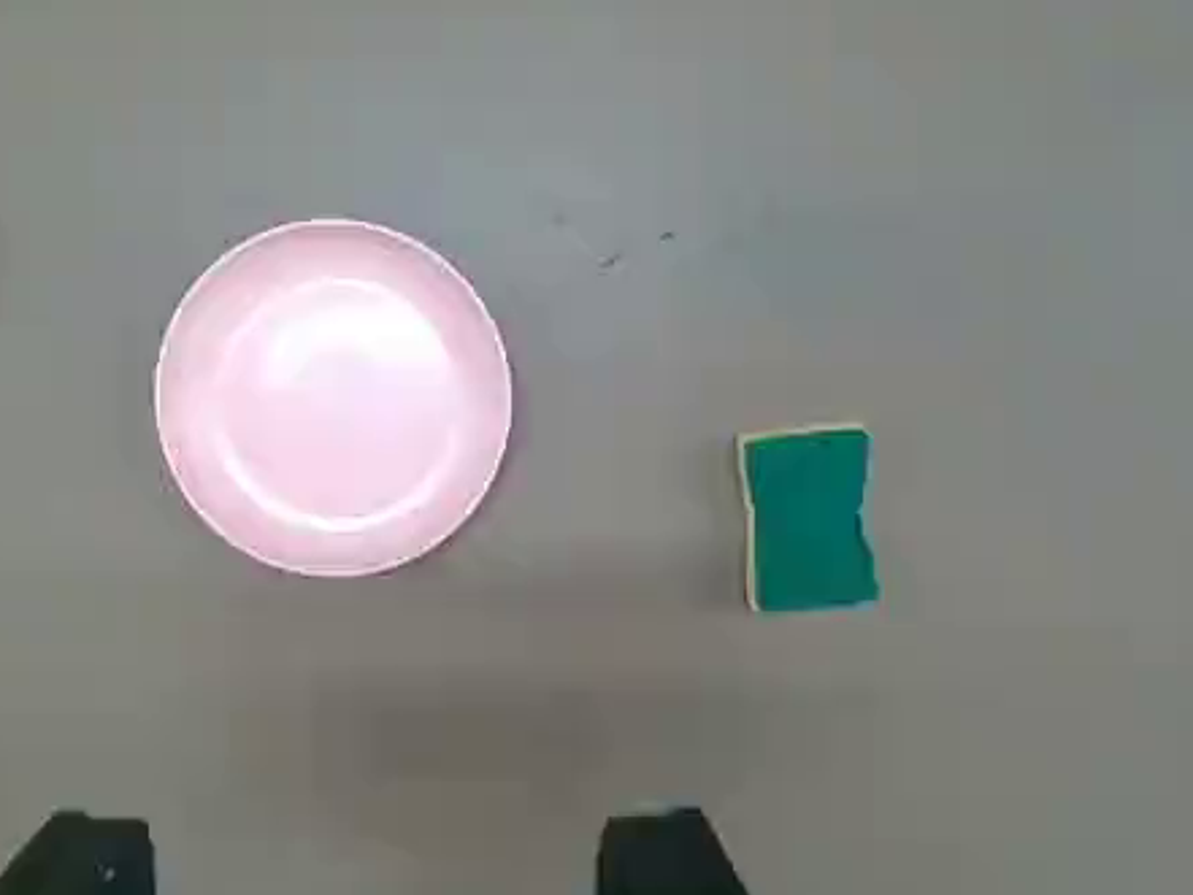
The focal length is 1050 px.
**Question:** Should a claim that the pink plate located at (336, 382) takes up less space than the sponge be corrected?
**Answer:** yes

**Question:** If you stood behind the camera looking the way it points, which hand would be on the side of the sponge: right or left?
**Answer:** right

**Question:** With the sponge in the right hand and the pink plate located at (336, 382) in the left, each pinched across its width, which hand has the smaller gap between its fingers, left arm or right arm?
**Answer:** right arm

